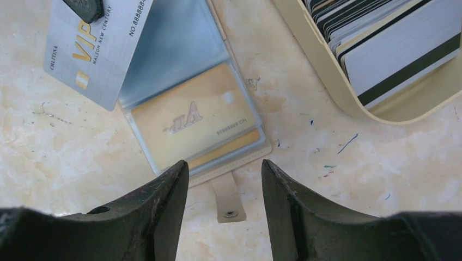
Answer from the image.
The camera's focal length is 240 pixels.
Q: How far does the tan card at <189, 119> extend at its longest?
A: Judging from the image, the tan card at <189, 119> is about 8.5 centimetres long.
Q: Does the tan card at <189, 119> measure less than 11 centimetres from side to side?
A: yes
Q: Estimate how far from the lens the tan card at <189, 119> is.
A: Along the camera's viewing axis, the tan card at <189, 119> is 18.3 centimetres out.
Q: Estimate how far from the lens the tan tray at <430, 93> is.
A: In this image, the depth of the tan tray at <430, 93> is roughly 17.4 centimetres.
